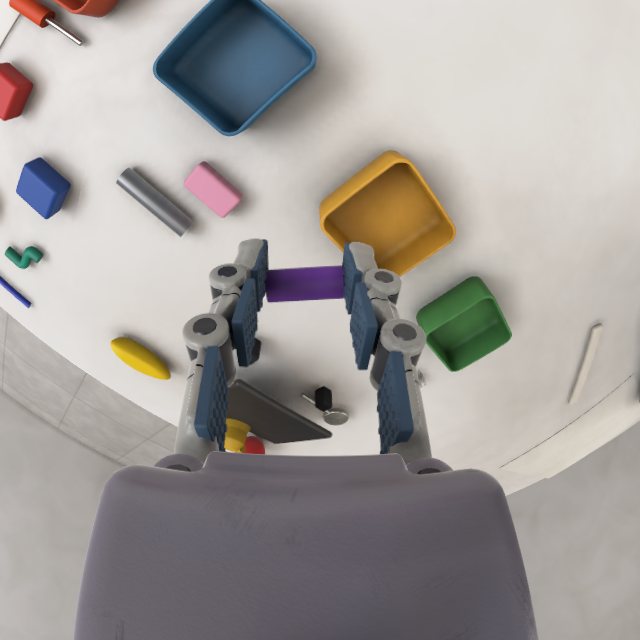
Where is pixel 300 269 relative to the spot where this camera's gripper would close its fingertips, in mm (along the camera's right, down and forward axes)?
(-3, -7, 9)

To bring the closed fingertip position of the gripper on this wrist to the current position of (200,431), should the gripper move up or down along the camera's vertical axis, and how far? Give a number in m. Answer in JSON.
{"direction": "down", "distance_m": 0.044}

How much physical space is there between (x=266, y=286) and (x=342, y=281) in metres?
0.035

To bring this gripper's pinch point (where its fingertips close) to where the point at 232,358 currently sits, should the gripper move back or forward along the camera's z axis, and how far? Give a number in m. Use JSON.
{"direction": "back", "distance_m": 0.035}

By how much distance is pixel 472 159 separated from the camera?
0.204 m

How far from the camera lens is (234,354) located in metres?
0.333

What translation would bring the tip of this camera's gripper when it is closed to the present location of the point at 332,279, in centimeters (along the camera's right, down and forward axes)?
(1.2, -0.1, 0.6)

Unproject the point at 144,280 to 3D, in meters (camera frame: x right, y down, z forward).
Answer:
(-0.165, -0.037, 0.268)

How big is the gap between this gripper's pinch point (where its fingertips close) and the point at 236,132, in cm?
10.6

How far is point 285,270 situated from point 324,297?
0.022 metres

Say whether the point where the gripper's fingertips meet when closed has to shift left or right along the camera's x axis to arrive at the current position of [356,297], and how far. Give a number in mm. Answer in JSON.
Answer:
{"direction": "right", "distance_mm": 20}

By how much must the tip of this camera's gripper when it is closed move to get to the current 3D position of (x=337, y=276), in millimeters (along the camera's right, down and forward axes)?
(14, -3, 6)

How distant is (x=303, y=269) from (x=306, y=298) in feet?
0.045

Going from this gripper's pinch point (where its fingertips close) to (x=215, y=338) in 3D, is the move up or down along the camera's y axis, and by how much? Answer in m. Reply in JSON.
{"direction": "down", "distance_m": 0.022}

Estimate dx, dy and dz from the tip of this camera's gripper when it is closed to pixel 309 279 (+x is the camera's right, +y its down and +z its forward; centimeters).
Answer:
(0.2, -0.1, 0.6)

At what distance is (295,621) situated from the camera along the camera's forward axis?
0.097 feet

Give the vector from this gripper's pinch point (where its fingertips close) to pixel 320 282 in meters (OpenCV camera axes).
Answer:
(0.007, 0.000, 0.006)

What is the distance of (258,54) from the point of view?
0.504ft

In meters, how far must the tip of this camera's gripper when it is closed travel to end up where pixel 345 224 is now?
0.117

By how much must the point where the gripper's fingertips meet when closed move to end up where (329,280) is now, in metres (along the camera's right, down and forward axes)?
(0.011, -0.001, 0.006)
